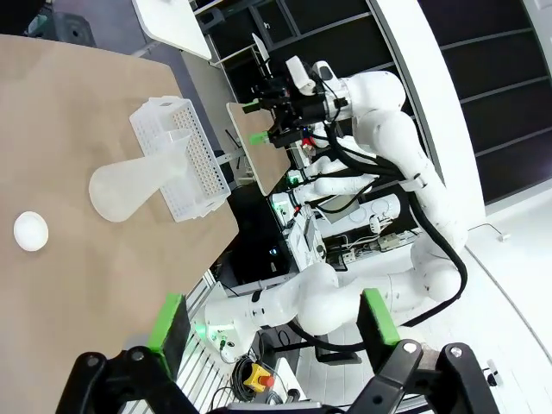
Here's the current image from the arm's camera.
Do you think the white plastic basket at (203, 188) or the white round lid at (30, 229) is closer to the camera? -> white round lid
